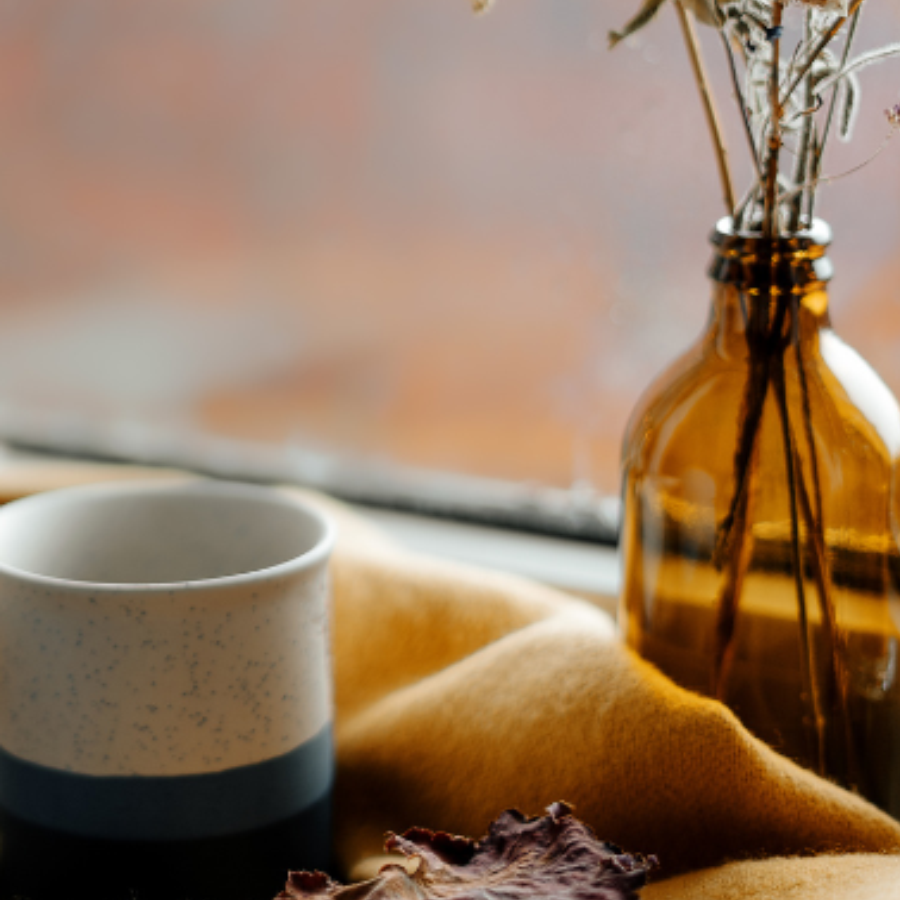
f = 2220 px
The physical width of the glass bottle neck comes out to 3.2 centimetres.
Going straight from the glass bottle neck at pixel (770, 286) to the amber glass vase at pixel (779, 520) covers 6.0 centimetres.
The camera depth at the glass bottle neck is 55.8 centimetres.
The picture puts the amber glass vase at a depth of 56.3 centimetres.
